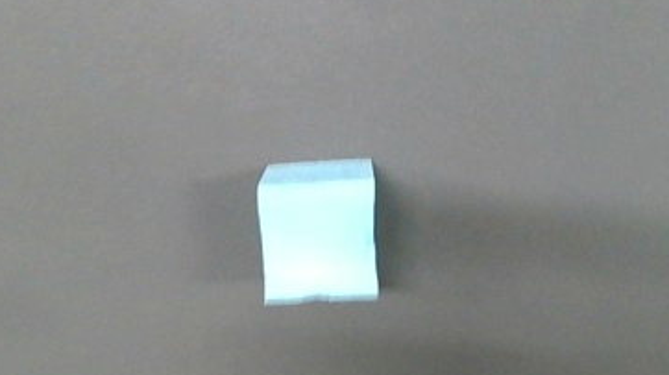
Do you know how wide the blue block at pixel (320,233) is?
=> 0.062 m.
